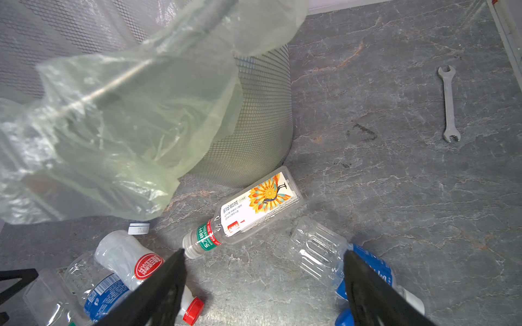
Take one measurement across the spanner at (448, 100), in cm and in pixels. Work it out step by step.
True size: about 11.7 cm
Edge pixels: (446, 71), (452, 137)
Size in the image = sqrt((452 - 446)^2 + (137 - 71)^2) = 66 px
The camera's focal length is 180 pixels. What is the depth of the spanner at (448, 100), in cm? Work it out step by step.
Distance from the camera = focal length * true size / size in the image = 180 * 11.7 / 66 = 31.9 cm
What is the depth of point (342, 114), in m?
0.346
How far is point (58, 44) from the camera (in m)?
0.188
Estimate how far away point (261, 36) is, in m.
0.096
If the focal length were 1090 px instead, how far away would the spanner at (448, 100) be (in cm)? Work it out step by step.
Distance from the camera = focal length * true size / size in the image = 1090 * 11.7 / 66 = 193.2 cm
